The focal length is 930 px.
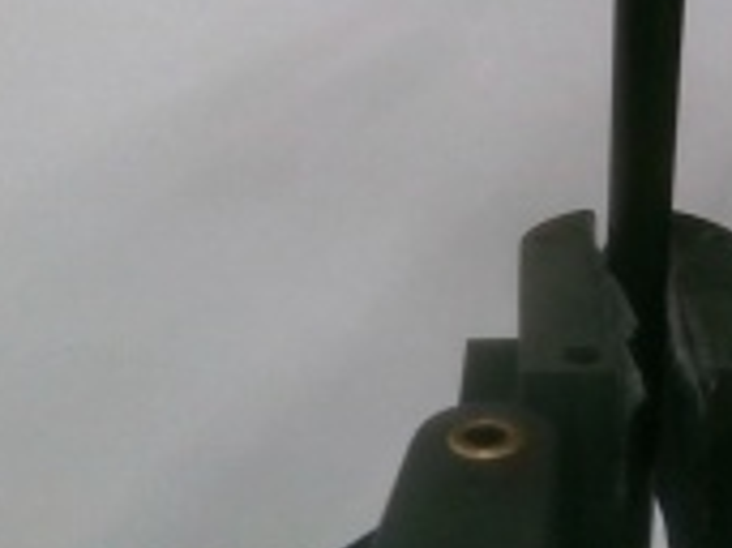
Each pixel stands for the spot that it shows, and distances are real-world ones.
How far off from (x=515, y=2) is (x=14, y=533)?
0.29m

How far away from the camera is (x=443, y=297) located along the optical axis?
25.9cm

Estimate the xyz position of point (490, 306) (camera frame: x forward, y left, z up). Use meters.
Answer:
(0.257, -0.035, -0.009)

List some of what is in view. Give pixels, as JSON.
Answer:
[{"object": "black pen", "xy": [648, 40]}]

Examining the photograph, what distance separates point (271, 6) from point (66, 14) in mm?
75

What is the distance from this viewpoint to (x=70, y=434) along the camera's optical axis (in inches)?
8.72

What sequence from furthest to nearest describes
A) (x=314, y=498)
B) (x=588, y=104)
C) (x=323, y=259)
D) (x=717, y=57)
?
(x=717, y=57) → (x=588, y=104) → (x=323, y=259) → (x=314, y=498)

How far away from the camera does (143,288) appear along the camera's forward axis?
0.842 feet

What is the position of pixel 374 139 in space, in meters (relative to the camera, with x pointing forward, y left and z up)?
(0.315, -0.004, 0.045)

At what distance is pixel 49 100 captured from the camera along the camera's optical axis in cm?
31.9

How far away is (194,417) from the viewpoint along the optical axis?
0.23m

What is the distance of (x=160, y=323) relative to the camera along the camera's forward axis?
24.7 centimetres

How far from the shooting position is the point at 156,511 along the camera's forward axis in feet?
0.68

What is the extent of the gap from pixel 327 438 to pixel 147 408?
42 millimetres

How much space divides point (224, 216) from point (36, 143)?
0.218 ft

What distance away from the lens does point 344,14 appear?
0.38 metres

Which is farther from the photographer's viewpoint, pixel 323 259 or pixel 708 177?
pixel 708 177

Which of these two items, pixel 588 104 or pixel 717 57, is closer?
pixel 588 104
